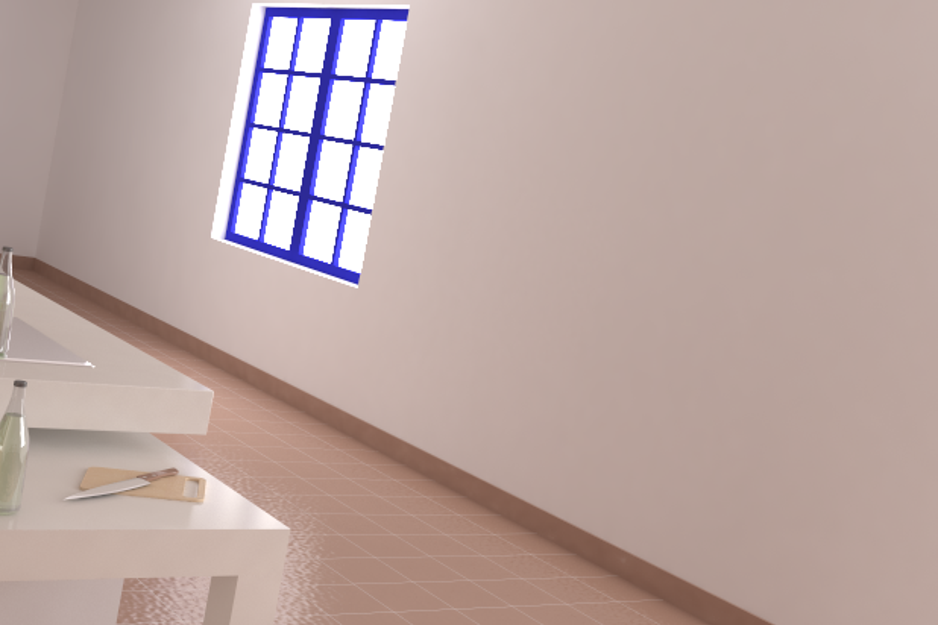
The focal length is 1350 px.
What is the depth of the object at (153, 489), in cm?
267.7
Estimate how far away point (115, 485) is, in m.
2.622
